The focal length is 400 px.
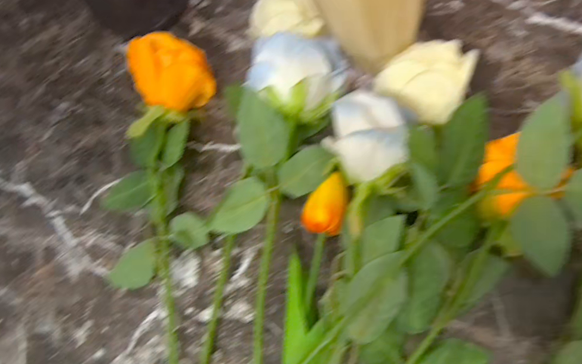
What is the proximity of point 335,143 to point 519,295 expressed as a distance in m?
0.168

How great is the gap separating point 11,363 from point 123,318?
101 mm

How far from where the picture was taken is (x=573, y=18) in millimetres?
331

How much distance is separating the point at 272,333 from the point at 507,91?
0.270m

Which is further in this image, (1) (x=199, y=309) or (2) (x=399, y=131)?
(1) (x=199, y=309)

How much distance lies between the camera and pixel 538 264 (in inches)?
9.57

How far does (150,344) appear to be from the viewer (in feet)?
1.106

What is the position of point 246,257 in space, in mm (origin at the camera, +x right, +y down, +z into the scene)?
(-34, 60, 342)

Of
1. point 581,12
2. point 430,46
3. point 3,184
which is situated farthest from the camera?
point 3,184

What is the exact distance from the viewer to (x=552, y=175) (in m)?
0.232

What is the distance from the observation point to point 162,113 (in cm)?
39.2

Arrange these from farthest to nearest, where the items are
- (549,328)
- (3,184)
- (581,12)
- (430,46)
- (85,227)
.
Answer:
(3,184), (85,227), (581,12), (430,46), (549,328)

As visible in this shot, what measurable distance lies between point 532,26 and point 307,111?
0.706 ft

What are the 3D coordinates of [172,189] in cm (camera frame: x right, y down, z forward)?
(-9.9, 0.9, 38.2)

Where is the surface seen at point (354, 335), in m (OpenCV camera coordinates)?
(0.043, 0.095, 0.255)

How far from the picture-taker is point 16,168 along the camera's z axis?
0.461 m

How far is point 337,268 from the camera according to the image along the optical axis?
0.310m

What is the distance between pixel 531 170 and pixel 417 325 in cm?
12.2

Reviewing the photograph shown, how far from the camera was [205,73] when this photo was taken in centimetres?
40.0

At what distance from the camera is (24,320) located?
0.385 metres

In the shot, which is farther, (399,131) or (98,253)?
(98,253)

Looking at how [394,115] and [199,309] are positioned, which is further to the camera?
[199,309]

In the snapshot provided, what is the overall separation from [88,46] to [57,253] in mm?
217
